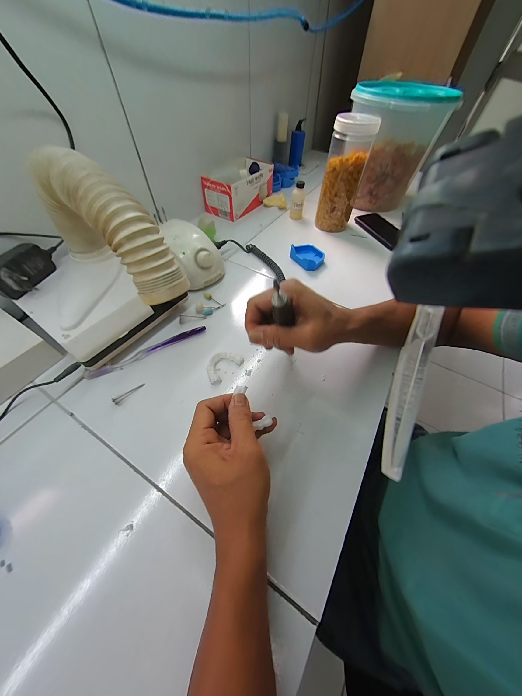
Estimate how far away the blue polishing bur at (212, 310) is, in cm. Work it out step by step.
Endpoints: (202, 316), (224, 304)
Physical span ≈ 4.6 cm
Span in pixels = √((224 - 202)² + (316 - 304)²) = 25 px
Focal length ≈ 220 px
Depth = focal length × physical span / span in pixels = 220 × 4.6 / 25 = 40.5 cm
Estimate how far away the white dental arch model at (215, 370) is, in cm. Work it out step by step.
Endpoints: (210, 384), (242, 357)
Physical span ≈ 6.4 cm
Span in pixels = √((242 - 210)² + (384 - 357)²) = 42 px
Depth = focal length × physical span / span in pixels = 220 × 6.4 / 42 = 33.5 cm
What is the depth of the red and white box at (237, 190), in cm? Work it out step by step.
Endpoints: (201, 189), (272, 189)
Physical span ≈ 20.4 cm
Span in pixels = 272 - 201 = 71 px
Depth = focal length × physical span / span in pixels = 220 × 20.4 / 71 = 63.2 cm
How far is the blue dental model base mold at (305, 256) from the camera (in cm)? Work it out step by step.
Endpoints: (289, 256), (325, 256)
Physical span ≈ 8.2 cm
Span in pixels = 325 - 289 = 36 px
Depth = focal length × physical span / span in pixels = 220 × 8.2 / 36 = 50.1 cm
